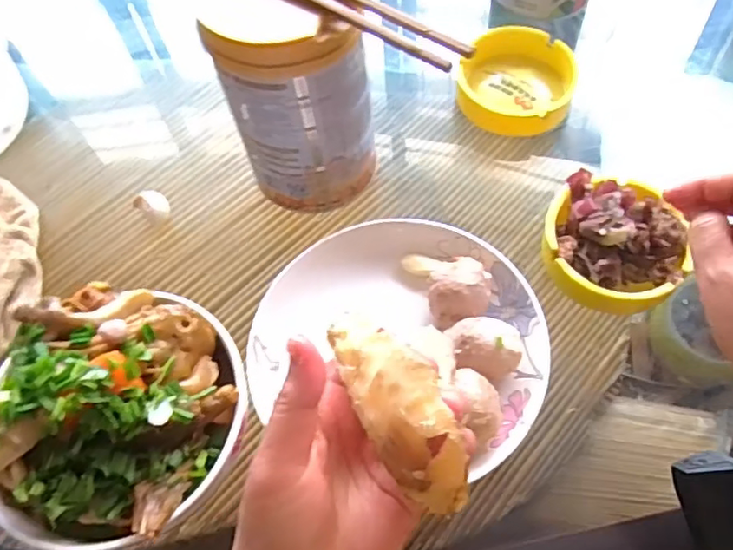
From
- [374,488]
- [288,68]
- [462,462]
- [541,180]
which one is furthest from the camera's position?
[541,180]

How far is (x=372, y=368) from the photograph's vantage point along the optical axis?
0.258 m

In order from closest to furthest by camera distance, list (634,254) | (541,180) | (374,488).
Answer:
(374,488)
(634,254)
(541,180)

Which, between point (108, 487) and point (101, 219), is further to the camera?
point (101, 219)

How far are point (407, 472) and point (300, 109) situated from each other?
23.6cm

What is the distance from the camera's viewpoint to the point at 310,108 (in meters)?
0.377

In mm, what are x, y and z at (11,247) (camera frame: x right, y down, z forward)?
(-254, -19, 454)

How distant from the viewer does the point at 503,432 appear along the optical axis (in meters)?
0.352

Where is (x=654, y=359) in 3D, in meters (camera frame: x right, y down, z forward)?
(0.257, 0.075, 0.516)

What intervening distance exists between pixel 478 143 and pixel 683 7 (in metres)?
0.307

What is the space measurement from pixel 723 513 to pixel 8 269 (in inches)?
18.71

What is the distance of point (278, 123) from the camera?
397mm

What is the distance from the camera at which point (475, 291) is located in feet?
1.241

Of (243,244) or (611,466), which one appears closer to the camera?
(611,466)

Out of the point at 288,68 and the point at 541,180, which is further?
the point at 541,180

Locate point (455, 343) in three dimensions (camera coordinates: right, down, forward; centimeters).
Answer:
(5.5, 4.2, 36.3)

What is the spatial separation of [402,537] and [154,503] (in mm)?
122

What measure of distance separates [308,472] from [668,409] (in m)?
0.351

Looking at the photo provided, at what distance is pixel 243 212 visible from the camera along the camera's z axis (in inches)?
22.18

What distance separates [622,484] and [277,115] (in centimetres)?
36.7

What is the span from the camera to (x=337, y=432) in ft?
0.936

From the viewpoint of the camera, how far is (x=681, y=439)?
44.7 centimetres

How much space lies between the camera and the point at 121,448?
0.303 meters
